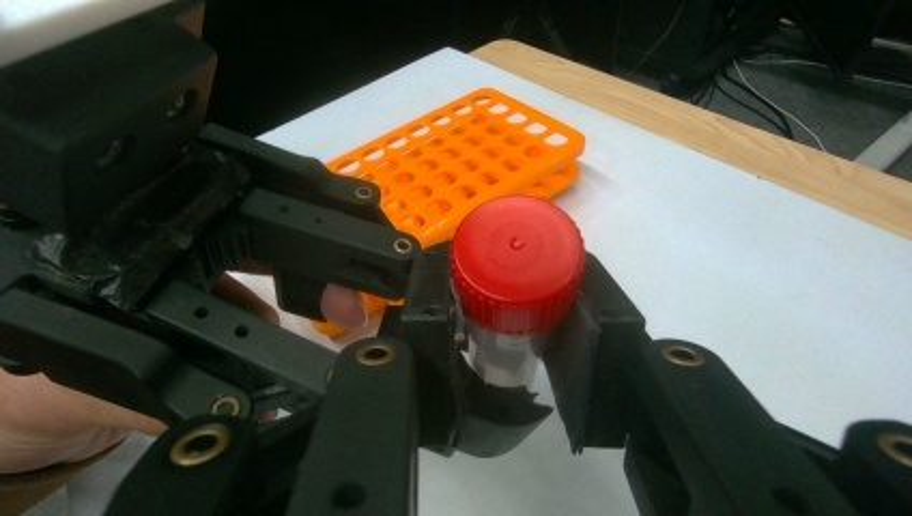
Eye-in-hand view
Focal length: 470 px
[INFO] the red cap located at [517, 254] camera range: 8.2cm
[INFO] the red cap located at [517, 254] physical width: 2.2cm
